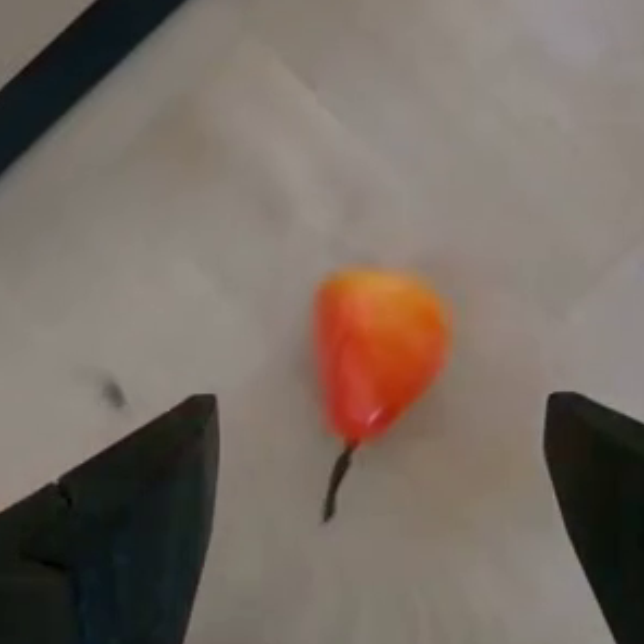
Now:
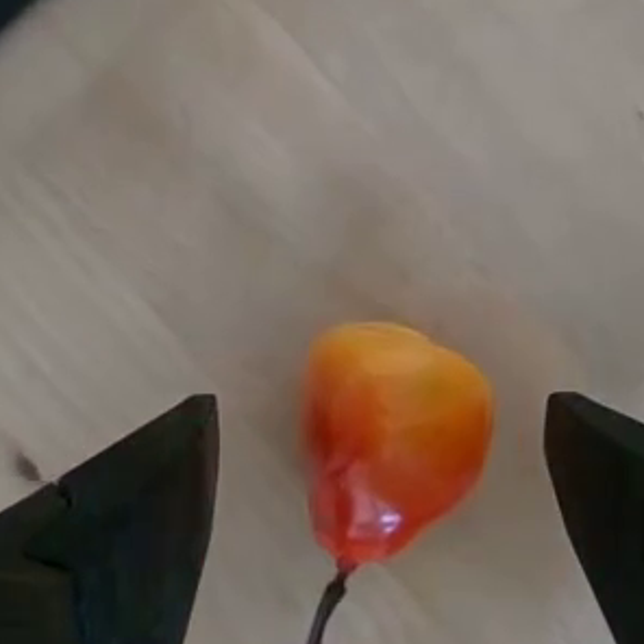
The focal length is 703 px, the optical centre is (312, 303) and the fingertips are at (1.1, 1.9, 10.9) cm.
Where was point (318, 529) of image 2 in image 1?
[330, 419]
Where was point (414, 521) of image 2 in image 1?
[398, 404]
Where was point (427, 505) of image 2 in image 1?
[407, 393]
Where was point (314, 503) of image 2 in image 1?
[326, 401]
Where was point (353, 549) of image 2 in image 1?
[355, 430]
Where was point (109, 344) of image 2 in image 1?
[177, 301]
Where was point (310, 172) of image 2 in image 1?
[317, 173]
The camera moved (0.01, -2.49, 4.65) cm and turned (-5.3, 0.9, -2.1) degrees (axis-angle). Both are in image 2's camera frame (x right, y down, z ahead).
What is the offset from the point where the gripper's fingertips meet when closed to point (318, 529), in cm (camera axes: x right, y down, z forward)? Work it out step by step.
Same point in image 1: (330, 419)
Lens distortion: small
With the camera's turn undone = (330, 419) rotated by (5.3, -0.9, 2.1) degrees = (316, 353)
Shift in y = 353 - 529 = -176 px
Pixels from centre = 353 - 303 = 50 px
Depth = (focal length · move down - pixels from centre · move ahead) / shift = (703 · (-2.49) - 50 · 4.65) / (-176) = (-1750.47 - 232.5) / (-176) = -1982.97 / (-176) = 11.3 cm
Right of the camera = (x - centre x) · depth / focal length = (318 - 312) · 11.3 / 703 = 0.1 cm
Down from the camera = (y - centre y) · depth / focal length = (529 - 303) · 11.3 / 703 = 3.6 cm
From the fingertips = (right, down, depth) - fingertips = (0.1, 3.6, 11.3) - (1.1, 1.9, 10.9) = (-1.0, 1.7, 0.4) cm
If I closed now, would that point be between the fingertips? maybe
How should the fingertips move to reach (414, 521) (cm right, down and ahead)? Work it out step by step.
Same point in image 1: (398, 404)
Lens distortion: small
With the camera's turn undone = (398, 404) rotated by (5.3, -0.9, 2.1) degrees = (384, 341)
Shift in y = 341 - 521 = -180 px
Pixels from centre = 341 - 303 = 38 px
Depth = (focal length · move down - pixels from centre · move ahead) / shift = (703 · (-2.49) - 38 · 4.65) / (-180) = (-1750.47 - 176.7) / (-180) = -1927.17 / (-180) = 10.7 cm
Right of the camera = (x - centre x) · depth / focal length = (414 - 312) · 10.7 / 703 = 1.6 cm
Down from the camera = (y - centre y) · depth / focal length = (521 - 303) · 10.7 / 703 = 3.3 cm
From the fingertips = (right, down, depth) - fingertips = (1.6, 3.3, 10.7) - (1.1, 1.9, 10.9) = (0.5, 1.4, -0.2) cm
If I closed now, would that point be between the fingertips? maybe
